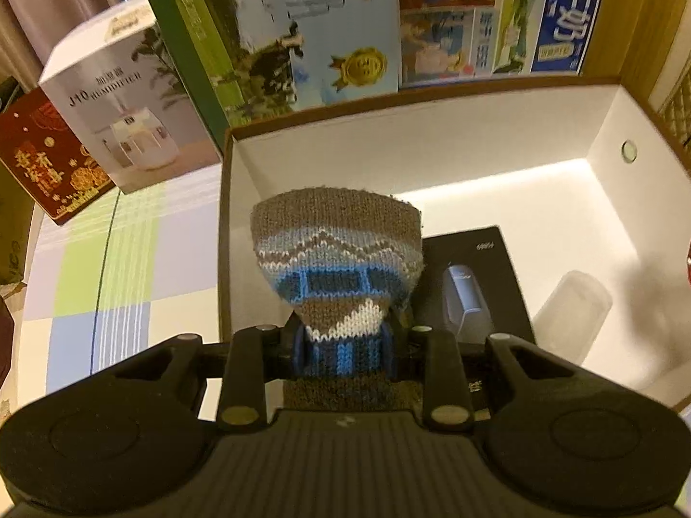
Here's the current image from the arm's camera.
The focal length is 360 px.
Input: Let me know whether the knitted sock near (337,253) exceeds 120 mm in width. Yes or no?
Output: no
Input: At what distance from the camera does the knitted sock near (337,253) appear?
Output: Somewhere near 143 mm.
